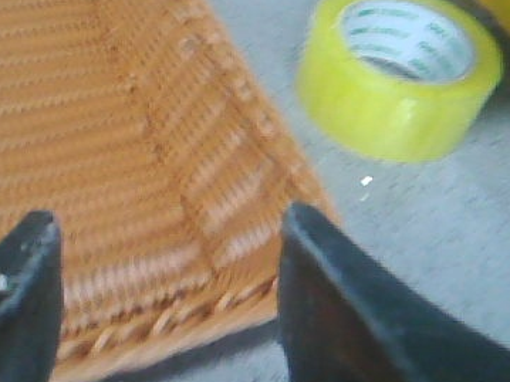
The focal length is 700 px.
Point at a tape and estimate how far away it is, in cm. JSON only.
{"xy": [419, 68], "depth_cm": 45.9}
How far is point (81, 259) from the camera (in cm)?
31.4
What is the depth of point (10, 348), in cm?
8.0
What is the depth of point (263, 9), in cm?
49.9
